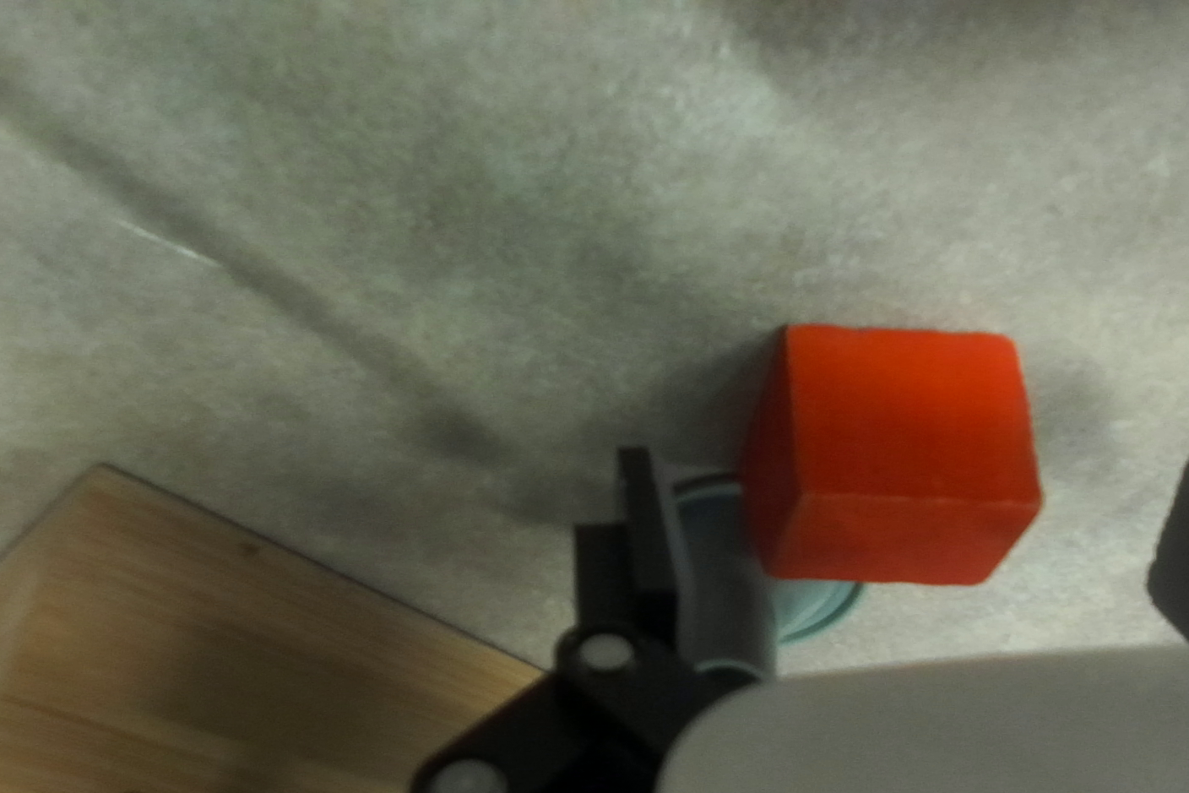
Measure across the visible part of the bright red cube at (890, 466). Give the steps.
Actual size ≈ 4.3 cm
Endpoints: (885, 582), (896, 329)
Apparent size = √((896 - 885)² + (582 - 329)²) = 253 px
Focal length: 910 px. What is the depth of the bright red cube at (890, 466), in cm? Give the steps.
Distance = focal length × actual size / apparent size = 910 × 4.3 / 253 = 15.5 cm
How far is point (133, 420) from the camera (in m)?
0.177
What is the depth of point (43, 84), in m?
0.123
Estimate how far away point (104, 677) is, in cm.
16.6
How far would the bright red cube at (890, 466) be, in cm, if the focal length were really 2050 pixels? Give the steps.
Distance = focal length × actual size / apparent size = 2050 × 4.3 / 253 = 34.8 cm
